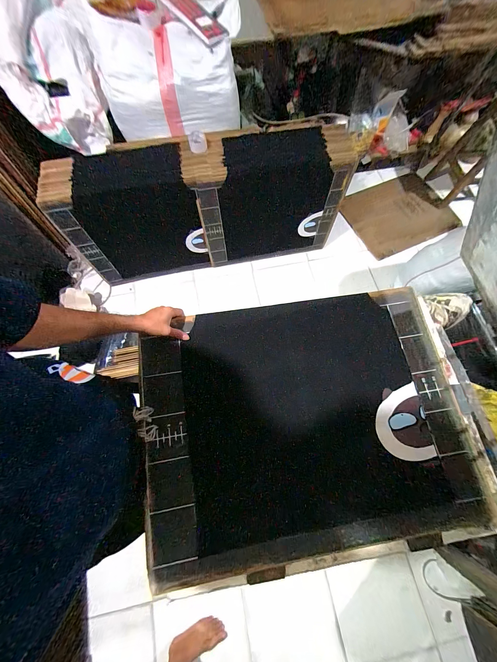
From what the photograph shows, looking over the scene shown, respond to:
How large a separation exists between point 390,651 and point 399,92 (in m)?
2.989

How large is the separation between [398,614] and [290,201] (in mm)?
2109

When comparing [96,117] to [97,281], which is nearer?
[96,117]

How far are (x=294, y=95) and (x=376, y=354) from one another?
1717 millimetres

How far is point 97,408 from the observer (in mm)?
518

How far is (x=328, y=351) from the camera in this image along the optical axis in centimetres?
61.4

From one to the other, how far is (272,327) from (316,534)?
491 mm

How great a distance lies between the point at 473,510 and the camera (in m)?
0.530

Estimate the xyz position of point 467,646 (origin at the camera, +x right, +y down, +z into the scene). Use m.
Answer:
(0.958, 1.384, 1.006)

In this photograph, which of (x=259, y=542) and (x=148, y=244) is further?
(x=148, y=244)

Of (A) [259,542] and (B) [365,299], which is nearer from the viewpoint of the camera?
(A) [259,542]

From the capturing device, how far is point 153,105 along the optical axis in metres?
1.011

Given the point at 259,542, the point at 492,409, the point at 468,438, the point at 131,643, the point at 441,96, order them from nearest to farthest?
1. the point at 259,542
2. the point at 468,438
3. the point at 492,409
4. the point at 131,643
5. the point at 441,96

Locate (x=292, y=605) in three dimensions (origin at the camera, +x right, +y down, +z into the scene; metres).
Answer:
(0.207, 1.280, 1.071)

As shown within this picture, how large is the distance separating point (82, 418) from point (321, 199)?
147.7 cm

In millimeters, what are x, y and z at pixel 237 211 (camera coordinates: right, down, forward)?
(-62, -657, 1267)

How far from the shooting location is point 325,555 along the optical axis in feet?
1.671

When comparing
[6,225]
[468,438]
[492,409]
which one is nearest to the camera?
[468,438]

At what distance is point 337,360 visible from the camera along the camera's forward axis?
2.013ft

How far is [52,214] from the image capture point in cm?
110.3

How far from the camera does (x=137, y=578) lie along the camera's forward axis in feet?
3.643

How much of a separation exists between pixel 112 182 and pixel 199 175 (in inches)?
17.30

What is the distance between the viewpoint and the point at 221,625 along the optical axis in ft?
3.353
